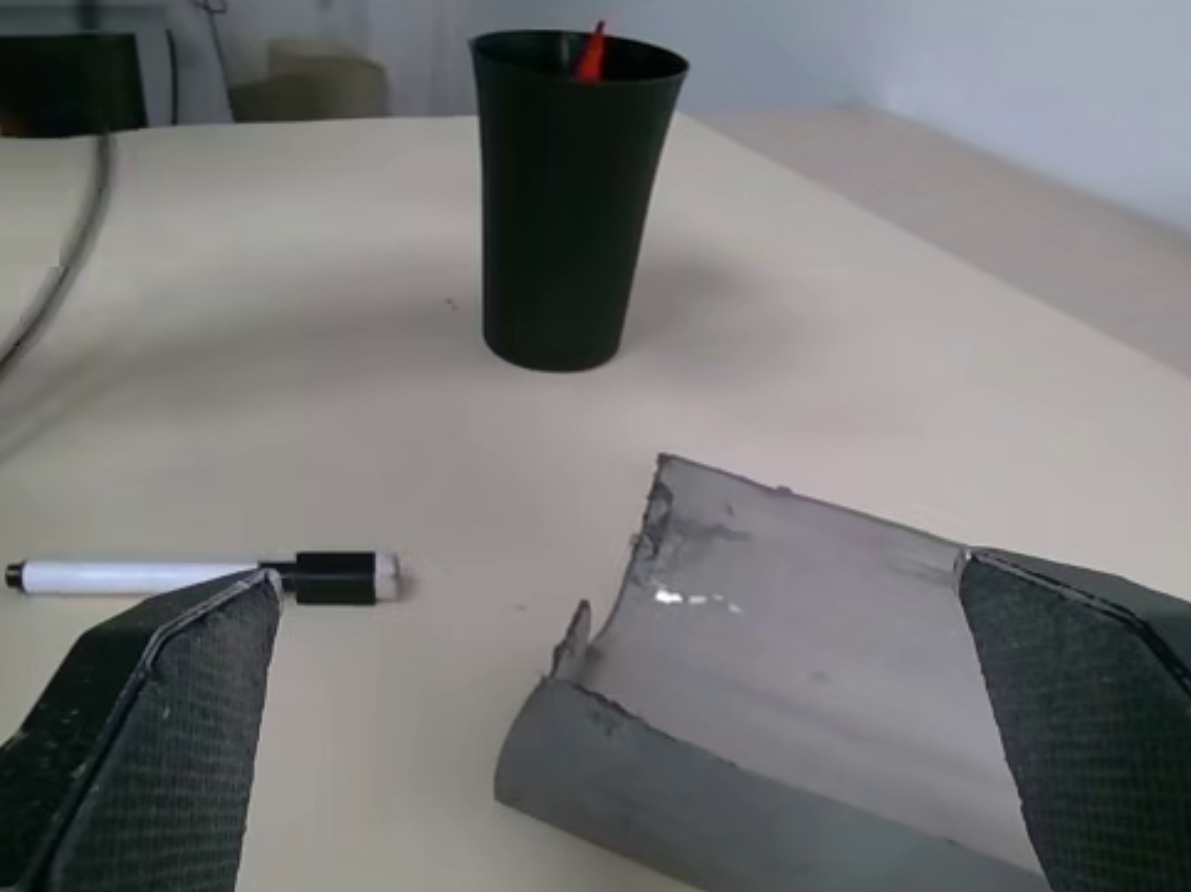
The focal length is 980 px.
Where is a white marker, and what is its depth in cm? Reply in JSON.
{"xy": [322, 579], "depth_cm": 27.5}
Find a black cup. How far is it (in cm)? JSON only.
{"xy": [542, 253], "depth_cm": 36.4}
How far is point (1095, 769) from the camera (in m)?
0.077
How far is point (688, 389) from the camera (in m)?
0.400
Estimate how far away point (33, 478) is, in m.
0.323
